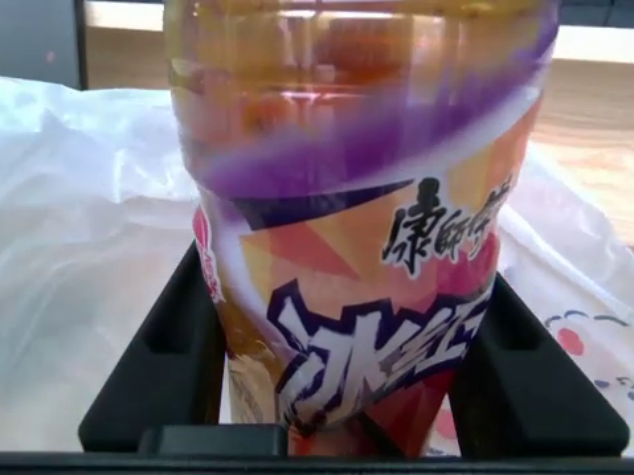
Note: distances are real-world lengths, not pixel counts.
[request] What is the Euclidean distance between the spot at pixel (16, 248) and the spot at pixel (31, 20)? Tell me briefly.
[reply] 25.5 centimeters or so.
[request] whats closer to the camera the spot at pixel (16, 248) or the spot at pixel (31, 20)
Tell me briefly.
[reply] That's the spot at pixel (16, 248).
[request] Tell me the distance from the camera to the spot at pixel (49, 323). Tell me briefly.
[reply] Estimated at 17.0 centimeters.
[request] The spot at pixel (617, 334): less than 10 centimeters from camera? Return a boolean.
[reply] false
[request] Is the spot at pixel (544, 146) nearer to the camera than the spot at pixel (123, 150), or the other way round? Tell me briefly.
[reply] The spot at pixel (123, 150) is closer.
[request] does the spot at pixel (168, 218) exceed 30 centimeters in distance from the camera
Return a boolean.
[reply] false
